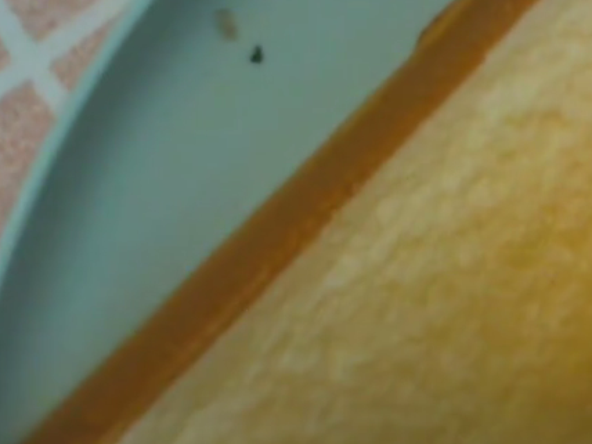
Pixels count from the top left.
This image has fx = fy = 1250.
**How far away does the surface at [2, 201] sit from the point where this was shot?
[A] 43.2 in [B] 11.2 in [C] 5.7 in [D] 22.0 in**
[C]

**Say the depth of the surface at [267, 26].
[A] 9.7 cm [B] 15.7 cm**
[B]

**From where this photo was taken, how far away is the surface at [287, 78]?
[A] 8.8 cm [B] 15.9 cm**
[B]

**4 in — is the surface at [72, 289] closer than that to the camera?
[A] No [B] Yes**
[A]

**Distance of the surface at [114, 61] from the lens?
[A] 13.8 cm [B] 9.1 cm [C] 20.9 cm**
[A]

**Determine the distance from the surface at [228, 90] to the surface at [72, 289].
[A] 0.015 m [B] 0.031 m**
[B]

